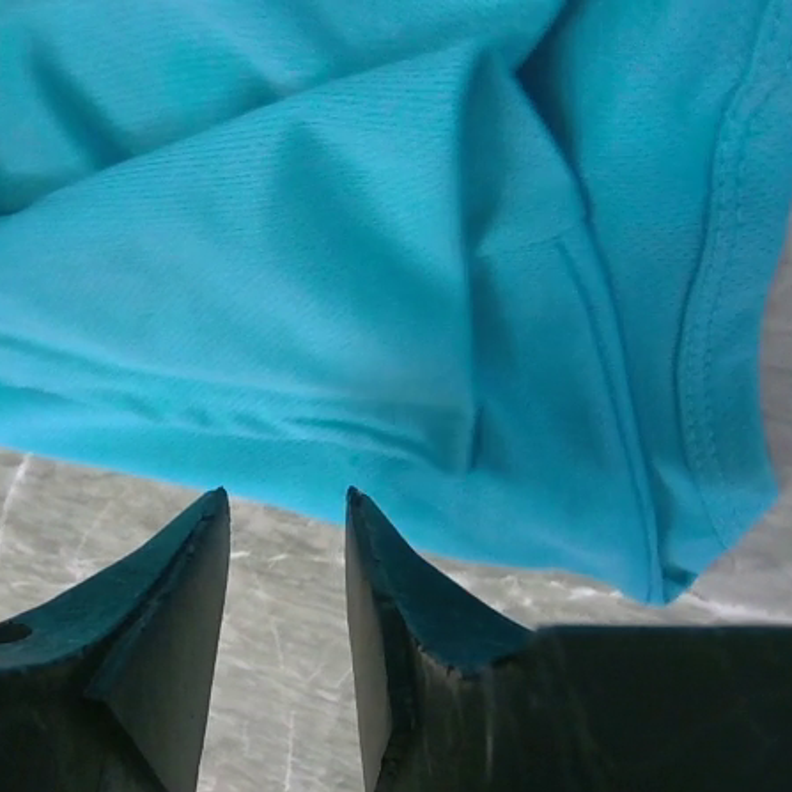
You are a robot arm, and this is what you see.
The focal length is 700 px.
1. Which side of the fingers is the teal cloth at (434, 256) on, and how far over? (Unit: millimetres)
right: 28 mm
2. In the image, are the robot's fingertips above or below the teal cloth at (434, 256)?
below
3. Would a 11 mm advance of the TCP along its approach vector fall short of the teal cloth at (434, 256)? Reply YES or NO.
YES
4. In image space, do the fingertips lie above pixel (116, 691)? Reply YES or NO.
YES
